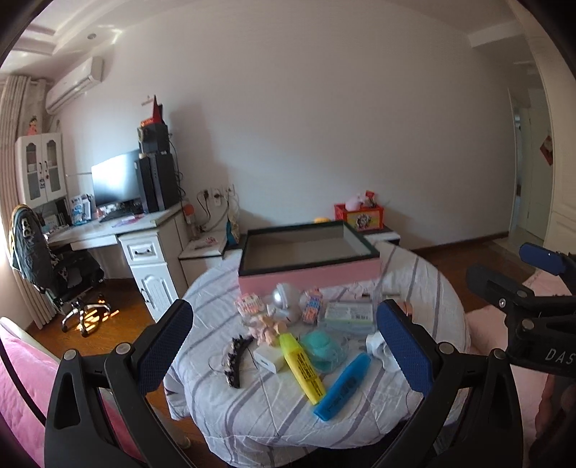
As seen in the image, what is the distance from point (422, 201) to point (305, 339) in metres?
1.92

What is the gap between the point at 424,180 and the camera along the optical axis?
63.81 inches

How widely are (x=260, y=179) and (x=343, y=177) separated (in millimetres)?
614

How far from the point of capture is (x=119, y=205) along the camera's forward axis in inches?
56.85

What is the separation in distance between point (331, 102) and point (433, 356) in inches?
67.48

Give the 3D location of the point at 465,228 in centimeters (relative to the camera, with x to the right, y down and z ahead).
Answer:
(198.6, -9.6, 181.2)

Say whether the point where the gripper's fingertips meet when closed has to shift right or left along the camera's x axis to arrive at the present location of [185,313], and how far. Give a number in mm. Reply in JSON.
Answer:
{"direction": "left", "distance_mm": 48}

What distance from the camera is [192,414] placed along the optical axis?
0.21 metres

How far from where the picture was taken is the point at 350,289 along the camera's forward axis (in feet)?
1.32

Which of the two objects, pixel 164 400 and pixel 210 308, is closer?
pixel 210 308

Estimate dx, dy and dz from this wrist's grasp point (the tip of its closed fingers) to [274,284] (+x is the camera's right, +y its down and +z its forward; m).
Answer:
(-0.016, 0.055, 0.278)

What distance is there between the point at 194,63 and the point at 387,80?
153.0 cm

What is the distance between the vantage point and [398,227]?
1.75 m

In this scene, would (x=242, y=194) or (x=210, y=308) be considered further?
(x=242, y=194)

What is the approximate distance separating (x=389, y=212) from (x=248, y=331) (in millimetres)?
1701

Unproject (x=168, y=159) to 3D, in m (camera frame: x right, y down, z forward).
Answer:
(-0.773, -0.524, 1.291)

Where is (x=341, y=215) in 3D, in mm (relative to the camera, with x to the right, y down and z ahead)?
(403, -150, 1490)

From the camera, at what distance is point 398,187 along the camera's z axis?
1.63 meters

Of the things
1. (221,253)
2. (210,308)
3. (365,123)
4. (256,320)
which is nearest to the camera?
(256,320)

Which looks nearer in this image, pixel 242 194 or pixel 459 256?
pixel 242 194

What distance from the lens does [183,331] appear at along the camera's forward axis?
0.308 feet

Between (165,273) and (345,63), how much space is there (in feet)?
6.39

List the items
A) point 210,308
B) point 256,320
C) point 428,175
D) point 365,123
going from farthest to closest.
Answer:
1. point 428,175
2. point 365,123
3. point 210,308
4. point 256,320

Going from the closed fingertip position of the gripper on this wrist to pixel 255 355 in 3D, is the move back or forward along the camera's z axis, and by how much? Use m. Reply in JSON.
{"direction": "forward", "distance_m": 0.134}

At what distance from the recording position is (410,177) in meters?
1.61

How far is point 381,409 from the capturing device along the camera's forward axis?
17.3 centimetres

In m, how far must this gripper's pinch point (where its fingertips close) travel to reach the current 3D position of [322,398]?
0.16
